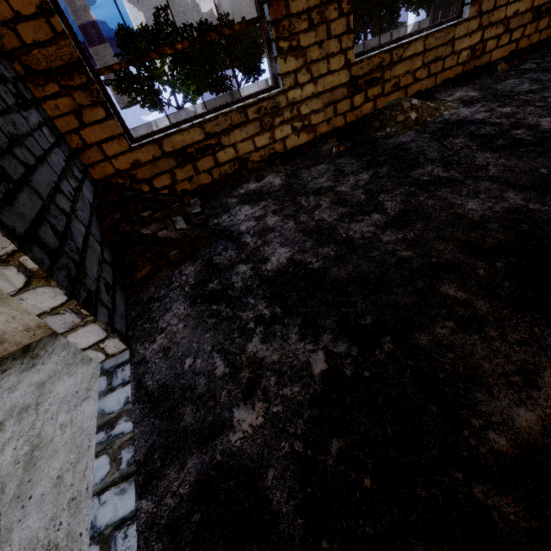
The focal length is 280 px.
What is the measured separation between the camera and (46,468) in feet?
6.97

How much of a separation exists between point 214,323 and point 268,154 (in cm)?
418

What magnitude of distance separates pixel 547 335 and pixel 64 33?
20.3 feet

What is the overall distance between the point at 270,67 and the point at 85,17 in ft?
254

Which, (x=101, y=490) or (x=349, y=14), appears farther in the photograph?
(x=349, y=14)

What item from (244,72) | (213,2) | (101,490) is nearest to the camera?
(101,490)

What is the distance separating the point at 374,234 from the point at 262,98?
3.63 metres

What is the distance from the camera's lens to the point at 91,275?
2807 mm

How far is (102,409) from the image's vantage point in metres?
2.37

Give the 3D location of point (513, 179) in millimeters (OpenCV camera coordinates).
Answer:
(2830, -1141, 3275)

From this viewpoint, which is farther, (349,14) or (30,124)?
(349,14)

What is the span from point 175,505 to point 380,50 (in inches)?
300

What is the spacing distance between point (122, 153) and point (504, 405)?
5.70 m

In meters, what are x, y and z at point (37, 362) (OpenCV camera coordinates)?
(-2.60, 0.94, 3.00)

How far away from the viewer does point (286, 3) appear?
4449 mm

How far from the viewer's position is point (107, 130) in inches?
172

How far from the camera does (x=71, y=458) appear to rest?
2.13 meters

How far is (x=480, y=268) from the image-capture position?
247cm

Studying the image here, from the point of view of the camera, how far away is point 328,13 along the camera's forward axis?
4.77 metres

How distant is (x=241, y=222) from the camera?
409 centimetres

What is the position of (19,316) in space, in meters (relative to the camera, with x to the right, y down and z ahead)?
(-2.84, 0.45, 3.06)

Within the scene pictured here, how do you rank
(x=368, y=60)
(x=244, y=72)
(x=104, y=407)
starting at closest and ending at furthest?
(x=104, y=407) → (x=368, y=60) → (x=244, y=72)

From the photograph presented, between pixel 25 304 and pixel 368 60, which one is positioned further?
pixel 368 60
